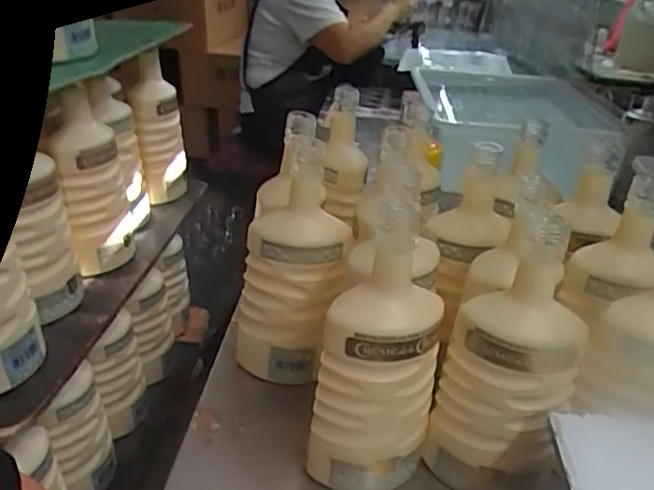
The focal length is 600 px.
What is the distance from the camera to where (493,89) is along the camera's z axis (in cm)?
120.3

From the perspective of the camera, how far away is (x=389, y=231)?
444 mm

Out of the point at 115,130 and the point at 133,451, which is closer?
the point at 115,130

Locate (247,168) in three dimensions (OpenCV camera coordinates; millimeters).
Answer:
(-229, -218, 1729)

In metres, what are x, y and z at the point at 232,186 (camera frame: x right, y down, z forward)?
(-0.287, -0.176, 1.822)

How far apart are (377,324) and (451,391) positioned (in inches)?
4.54

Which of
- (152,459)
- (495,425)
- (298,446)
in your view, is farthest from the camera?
(152,459)

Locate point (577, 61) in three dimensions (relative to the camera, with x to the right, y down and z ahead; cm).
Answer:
(50.0, -36.6, 120.2)

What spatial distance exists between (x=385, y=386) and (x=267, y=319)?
166 millimetres

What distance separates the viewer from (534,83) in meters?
1.158

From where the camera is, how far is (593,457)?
0.420 metres

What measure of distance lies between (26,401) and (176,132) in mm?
427

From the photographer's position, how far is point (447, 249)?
1.961ft

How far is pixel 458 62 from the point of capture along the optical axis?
1.219m

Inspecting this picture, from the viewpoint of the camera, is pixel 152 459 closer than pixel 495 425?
No

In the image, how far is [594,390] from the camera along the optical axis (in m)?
0.529

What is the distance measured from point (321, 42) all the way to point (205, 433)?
89.9 cm

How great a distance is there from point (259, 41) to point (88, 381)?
2.959ft

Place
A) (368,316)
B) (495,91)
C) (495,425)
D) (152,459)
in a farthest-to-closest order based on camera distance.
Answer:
(495,91), (152,459), (495,425), (368,316)

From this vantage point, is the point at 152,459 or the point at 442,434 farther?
the point at 152,459

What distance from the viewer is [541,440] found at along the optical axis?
1.628 feet

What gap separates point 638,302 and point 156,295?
64.5 cm

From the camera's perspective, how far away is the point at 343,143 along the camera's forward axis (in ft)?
2.269
